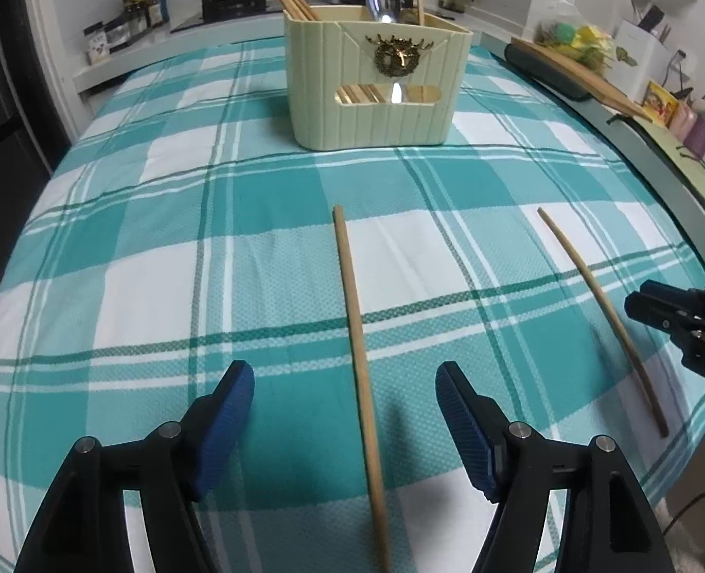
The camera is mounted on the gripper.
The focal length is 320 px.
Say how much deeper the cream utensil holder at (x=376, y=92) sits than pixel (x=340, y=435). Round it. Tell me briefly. Roughly 0.09 m.
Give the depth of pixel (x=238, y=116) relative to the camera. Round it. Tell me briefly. Roughly 0.31 m from the viewpoint.
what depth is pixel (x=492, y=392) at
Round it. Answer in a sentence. Its depth is about 0.16 m.
